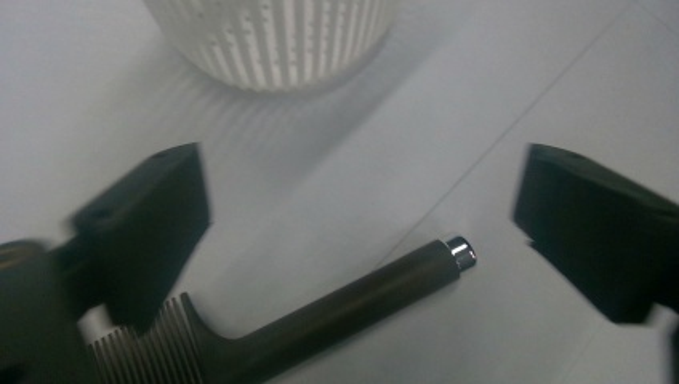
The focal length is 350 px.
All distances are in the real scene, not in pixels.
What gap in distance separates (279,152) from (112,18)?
0.11 meters

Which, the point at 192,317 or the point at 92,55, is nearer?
the point at 192,317

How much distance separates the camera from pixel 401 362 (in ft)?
0.48

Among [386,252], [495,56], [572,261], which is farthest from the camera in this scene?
[495,56]

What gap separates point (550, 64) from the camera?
192mm

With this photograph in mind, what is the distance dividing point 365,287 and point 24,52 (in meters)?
0.19

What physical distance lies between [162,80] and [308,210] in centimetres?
9.6

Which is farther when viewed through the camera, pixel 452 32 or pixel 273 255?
pixel 452 32

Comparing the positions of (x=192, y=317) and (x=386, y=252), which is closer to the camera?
(x=192, y=317)

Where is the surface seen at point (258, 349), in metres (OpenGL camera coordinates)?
(-0.030, -0.060, -0.131)

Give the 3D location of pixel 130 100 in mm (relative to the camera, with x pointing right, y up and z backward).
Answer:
(-98, 43, -163)

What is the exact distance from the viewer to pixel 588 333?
0.16 m

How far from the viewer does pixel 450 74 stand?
0.18 meters

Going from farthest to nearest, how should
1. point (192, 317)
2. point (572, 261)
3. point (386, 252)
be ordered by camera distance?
point (386, 252) → point (192, 317) → point (572, 261)

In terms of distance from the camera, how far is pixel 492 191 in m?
0.17

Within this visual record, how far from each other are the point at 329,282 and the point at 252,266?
0.03 m

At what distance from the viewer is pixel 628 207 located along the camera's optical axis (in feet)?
0.22

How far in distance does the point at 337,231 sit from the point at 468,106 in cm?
9.5

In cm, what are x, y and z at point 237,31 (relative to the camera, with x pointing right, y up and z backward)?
(-3.5, 5.7, -12.2)

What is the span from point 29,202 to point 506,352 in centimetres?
21.6

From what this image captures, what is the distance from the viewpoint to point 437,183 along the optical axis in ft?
0.55

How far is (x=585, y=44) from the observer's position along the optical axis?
0.20m

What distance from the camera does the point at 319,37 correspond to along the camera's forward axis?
0.430 feet
